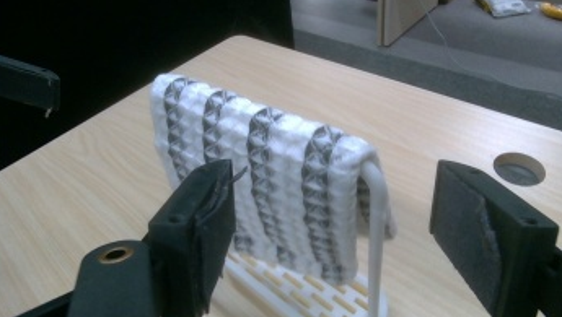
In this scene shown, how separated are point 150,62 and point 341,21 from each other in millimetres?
1147

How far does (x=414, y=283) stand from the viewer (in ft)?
0.969

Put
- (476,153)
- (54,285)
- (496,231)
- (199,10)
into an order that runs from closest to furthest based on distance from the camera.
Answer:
(496,231)
(54,285)
(476,153)
(199,10)

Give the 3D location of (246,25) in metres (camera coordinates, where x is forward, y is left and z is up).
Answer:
(1.567, 0.148, 0.588)

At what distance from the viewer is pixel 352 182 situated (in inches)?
5.68

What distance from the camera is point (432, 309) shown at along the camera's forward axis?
0.914 feet

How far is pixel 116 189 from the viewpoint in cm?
43.8

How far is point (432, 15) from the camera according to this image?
1.886 metres

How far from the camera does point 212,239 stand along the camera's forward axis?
7.8cm

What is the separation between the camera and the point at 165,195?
0.418 m

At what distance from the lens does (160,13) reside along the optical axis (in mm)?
1286

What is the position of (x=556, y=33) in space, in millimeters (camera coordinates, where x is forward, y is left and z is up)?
(1588, -1298, 592)

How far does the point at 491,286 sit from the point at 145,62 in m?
1.414

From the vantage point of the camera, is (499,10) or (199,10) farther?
(499,10)

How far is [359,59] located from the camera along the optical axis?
1697mm

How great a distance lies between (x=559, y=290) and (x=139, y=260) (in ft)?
0.249

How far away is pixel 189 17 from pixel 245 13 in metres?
0.270

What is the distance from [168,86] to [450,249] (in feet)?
0.564

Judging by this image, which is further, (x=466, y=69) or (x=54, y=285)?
(x=466, y=69)

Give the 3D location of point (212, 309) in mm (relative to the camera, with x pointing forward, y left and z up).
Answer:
(309, 59, -132)

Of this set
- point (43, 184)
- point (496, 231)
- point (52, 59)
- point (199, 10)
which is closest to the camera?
point (496, 231)

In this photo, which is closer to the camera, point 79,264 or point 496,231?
point 496,231

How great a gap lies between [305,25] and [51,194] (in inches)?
72.63
